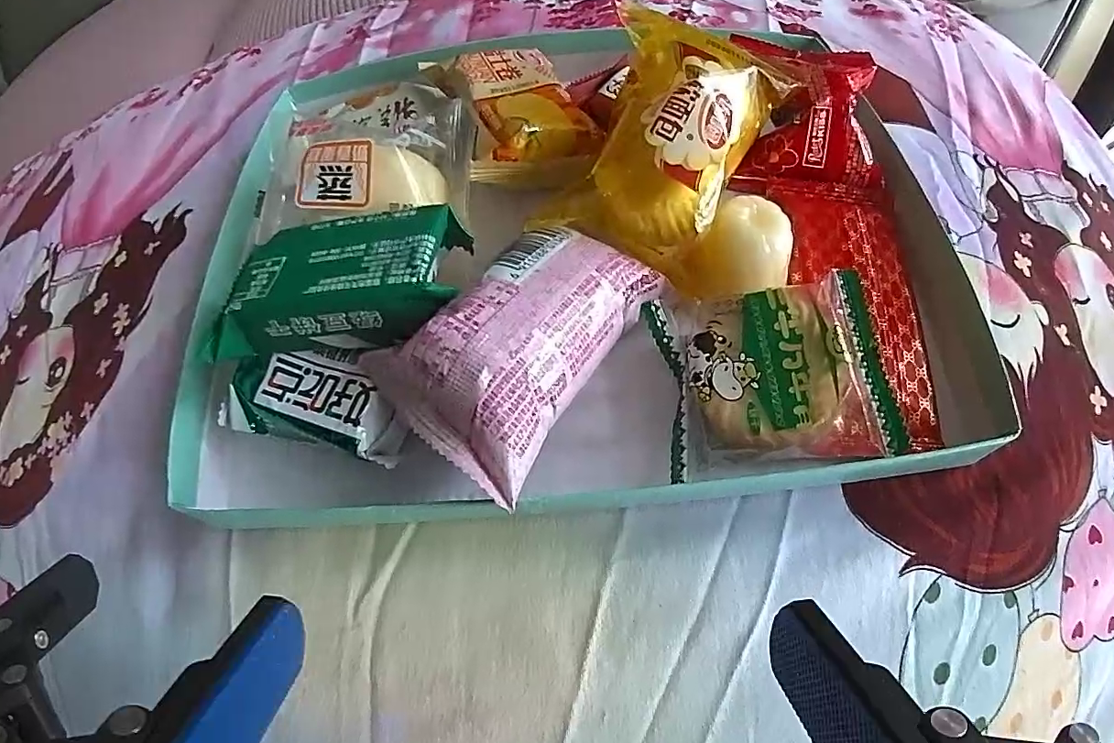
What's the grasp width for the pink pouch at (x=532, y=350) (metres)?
That'd be about 0.044 m.
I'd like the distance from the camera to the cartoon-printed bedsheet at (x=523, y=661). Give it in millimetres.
I'd estimate 160 mm.
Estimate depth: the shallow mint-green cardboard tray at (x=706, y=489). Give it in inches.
Close to 5.9 in.
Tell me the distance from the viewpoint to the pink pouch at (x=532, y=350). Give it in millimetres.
About 149 mm from the camera.
